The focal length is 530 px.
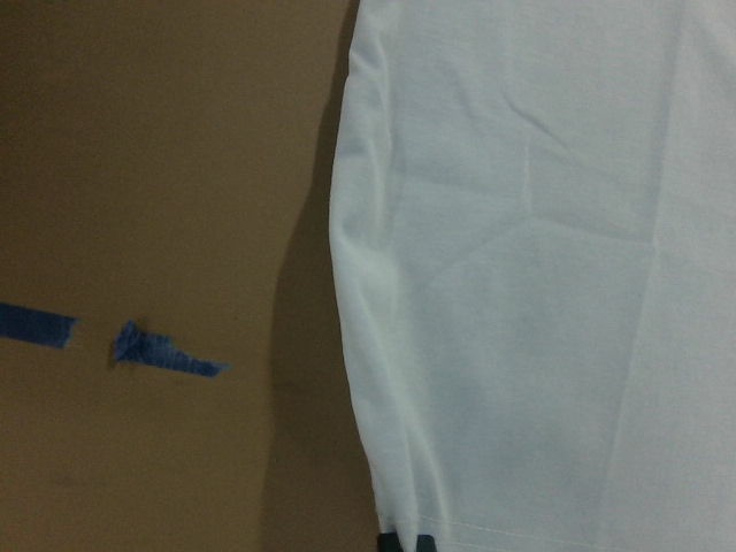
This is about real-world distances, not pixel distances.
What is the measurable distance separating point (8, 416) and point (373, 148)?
0.482 feet

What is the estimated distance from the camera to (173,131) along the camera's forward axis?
0.178 metres

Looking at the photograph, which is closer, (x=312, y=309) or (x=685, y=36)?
(x=312, y=309)

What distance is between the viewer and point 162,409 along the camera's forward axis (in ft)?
0.573

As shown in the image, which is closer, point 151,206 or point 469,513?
point 151,206

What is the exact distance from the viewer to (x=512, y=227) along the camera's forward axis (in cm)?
20.6

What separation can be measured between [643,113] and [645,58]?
0.024 m

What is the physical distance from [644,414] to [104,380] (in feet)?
0.666

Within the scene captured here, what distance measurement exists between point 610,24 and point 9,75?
22.2 centimetres

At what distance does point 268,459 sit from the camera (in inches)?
7.16

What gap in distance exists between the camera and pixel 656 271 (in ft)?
0.723

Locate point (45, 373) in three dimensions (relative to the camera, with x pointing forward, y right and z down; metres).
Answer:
(0.167, -0.101, 0.029)

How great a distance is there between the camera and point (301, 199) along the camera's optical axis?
18.8cm

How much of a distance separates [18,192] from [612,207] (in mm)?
214

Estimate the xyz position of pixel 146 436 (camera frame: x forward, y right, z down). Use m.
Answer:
(0.173, -0.072, 0.051)

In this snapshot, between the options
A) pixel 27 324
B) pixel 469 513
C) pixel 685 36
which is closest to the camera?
pixel 27 324

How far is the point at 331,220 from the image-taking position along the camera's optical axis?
0.612 ft

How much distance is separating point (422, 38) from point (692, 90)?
12.1 centimetres

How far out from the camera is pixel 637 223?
219 mm

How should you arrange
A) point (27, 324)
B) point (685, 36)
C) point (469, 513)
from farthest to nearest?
point (685, 36), point (469, 513), point (27, 324)

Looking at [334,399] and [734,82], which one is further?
[734,82]

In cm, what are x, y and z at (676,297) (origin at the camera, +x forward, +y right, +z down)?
(22.2, 12.8, 0.8)

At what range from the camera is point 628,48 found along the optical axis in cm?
22.1
